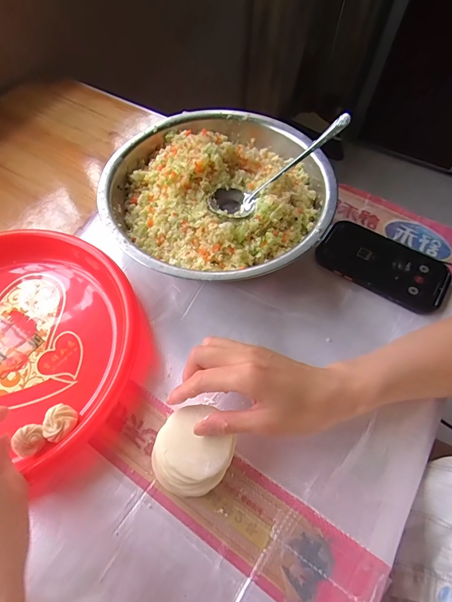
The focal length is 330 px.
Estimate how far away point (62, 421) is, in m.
0.315
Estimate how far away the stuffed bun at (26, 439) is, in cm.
31.4
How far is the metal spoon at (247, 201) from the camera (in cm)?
36.9
